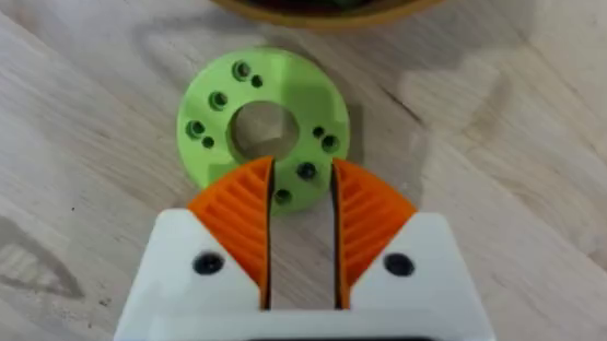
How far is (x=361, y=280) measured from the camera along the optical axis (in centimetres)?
11.0

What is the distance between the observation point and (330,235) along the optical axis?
24.3cm

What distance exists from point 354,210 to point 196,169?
100 millimetres

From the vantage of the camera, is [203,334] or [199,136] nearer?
[203,334]

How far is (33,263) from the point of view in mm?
243

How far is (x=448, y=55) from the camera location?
0.215m

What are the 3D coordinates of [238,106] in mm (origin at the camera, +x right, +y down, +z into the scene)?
(-32, -32, 197)

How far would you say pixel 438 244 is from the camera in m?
0.123

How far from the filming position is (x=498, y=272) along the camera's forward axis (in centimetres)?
25.4

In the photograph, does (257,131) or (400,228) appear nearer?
(400,228)

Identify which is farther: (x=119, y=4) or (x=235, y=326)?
(x=119, y=4)

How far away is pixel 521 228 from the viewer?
246 millimetres

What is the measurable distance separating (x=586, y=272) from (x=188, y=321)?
0.858 ft

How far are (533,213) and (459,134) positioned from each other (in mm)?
69

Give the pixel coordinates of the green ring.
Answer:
(263,125)

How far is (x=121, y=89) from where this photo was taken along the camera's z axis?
0.700 ft

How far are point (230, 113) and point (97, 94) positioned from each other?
7.8 centimetres

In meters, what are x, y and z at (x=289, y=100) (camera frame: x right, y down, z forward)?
(-0.007, -0.035, 0.199)
